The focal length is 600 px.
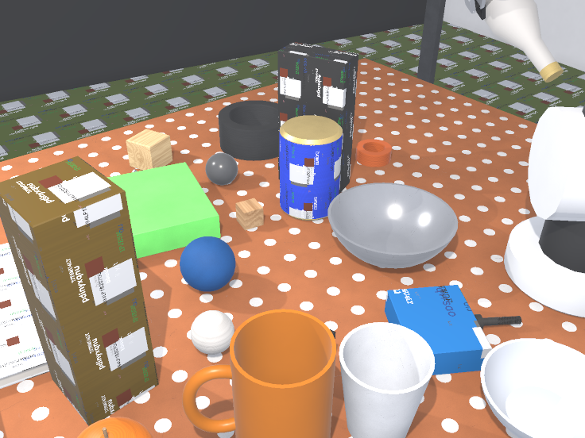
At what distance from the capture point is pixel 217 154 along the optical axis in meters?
0.781

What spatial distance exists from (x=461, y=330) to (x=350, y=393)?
0.488ft

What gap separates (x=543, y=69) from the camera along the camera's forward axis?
0.923 meters

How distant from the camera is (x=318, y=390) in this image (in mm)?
403

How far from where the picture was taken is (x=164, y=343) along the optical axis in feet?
1.834

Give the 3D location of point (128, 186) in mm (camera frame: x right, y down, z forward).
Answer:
(-200, -39, 729)

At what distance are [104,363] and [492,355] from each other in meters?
0.317

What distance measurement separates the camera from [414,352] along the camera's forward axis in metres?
0.464

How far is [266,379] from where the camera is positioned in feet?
1.594

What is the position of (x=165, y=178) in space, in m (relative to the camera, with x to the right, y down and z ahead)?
(-0.158, -0.051, 0.747)

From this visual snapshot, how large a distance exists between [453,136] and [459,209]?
20.9cm

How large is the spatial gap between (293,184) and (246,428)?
0.336 meters

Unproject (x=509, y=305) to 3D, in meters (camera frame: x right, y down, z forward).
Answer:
(0.220, 0.089, 0.606)

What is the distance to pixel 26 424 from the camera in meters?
0.485

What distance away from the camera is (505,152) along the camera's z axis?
883mm

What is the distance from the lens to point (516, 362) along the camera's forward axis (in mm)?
519

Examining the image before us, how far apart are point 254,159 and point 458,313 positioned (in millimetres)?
403
